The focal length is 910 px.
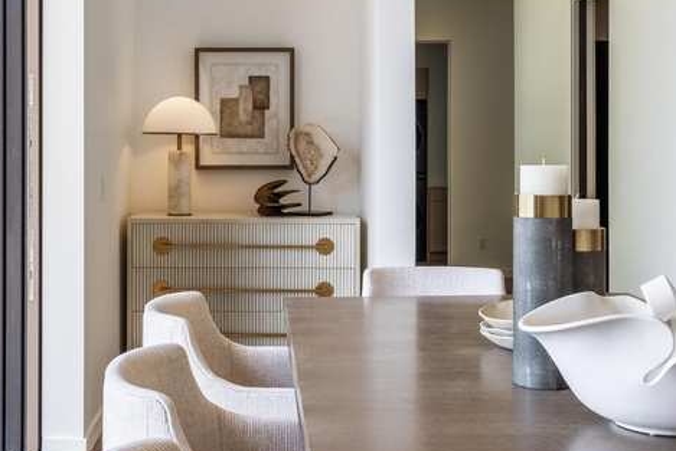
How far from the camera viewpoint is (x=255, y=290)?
4.13m

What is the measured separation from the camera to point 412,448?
1097 millimetres

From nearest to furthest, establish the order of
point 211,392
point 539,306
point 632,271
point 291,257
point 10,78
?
1. point 539,306
2. point 211,392
3. point 10,78
4. point 291,257
5. point 632,271

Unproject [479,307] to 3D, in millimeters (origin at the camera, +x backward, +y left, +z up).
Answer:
(-2191, -325, -190)

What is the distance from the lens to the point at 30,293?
294 cm

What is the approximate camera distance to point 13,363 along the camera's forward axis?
9.64 ft

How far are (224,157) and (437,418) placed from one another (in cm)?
344

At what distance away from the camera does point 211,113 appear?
4518 mm

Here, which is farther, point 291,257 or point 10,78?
point 291,257

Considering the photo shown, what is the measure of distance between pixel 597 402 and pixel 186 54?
3.64 m

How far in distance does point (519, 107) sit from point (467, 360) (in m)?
5.66

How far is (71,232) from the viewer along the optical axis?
300cm

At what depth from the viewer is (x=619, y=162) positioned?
16.9 feet

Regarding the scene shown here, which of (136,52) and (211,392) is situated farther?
(136,52)

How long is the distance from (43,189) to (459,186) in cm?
577

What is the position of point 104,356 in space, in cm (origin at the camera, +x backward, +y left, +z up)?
(-352, 92, -52)

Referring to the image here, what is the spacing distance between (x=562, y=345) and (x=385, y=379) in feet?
1.19

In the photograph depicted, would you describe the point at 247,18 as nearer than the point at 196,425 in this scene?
No

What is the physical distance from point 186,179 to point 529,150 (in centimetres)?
336

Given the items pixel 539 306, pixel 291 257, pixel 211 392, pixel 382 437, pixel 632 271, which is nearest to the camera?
pixel 382 437

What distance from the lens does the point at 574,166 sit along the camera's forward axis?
19.8 ft

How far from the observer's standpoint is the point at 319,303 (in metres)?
2.24

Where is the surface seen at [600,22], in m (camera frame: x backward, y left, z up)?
(-5.82, -1.62, 1.28)
